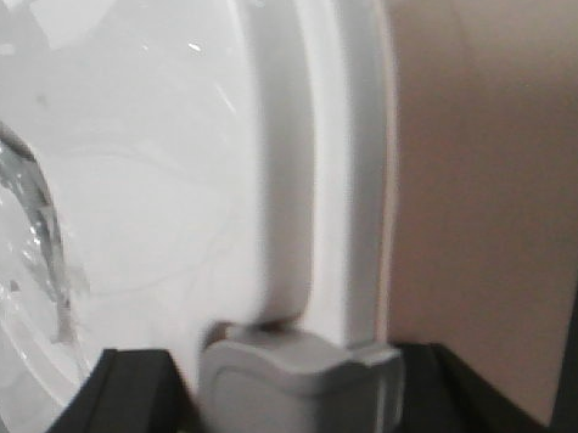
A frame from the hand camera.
Of the two, the surface at x=23, y=20 and the surface at x=308, y=7, which one is farther back? The surface at x=23, y=20
Measure how far the surface at x=263, y=48 and the surface at x=314, y=333 are from each other. (in m) 0.045m
Not the pixel distance, the real one: how far is the surface at x=284, y=431 from the surface at x=309, y=208, in m? 0.033m
Measure the straight-line distance from the surface at x=23, y=20 to the surface at x=251, y=204. (in m) 0.085m
How far away does the surface at x=314, y=333 sit from the point where this was shot, in m? 0.097m
Determine whether the surface at x=309, y=208 is located at a distance greater than 0.05m from the camera. Yes
camera to the surface at x=263, y=48 distance pls
(in m) 0.087m
